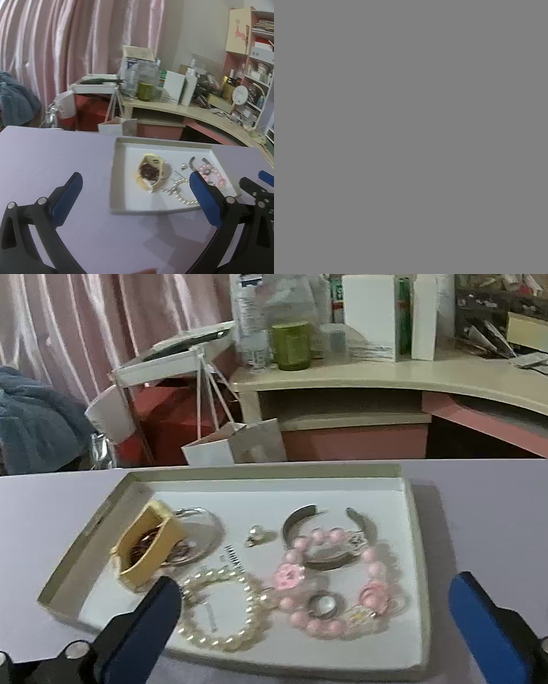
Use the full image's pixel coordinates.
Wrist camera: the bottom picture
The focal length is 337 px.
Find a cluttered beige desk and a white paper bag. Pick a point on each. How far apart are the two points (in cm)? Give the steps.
Cluttered beige desk: at (425, 375), depth ≈ 59.8 cm
White paper bag: at (235, 446), depth ≈ 61.3 cm
Gap in the image plane ≈ 38.7 cm
Depth gap = 61.3 − 59.8 = 1.5 cm
Straight-line distance = √(gap in the image plane² + depth gap²) = √(38.7² + 1.5²) = 38.7 cm
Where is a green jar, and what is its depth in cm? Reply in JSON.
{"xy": [292, 345], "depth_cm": 62.5}
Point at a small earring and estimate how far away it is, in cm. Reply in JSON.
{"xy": [257, 534], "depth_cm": 27.3}
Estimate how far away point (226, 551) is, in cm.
27.1
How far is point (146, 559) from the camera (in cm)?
23.7
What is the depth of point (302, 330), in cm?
61.2
